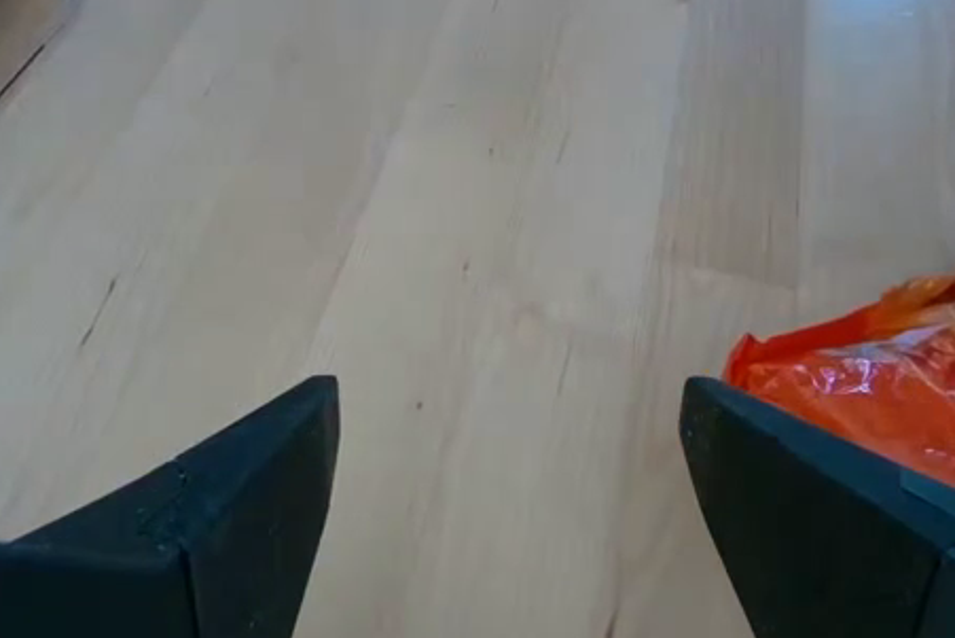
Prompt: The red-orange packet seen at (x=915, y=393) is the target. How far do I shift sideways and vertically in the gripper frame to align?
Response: right by 0.100 m; down by 0.023 m

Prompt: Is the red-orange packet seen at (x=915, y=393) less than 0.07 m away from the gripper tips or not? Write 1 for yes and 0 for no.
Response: 0

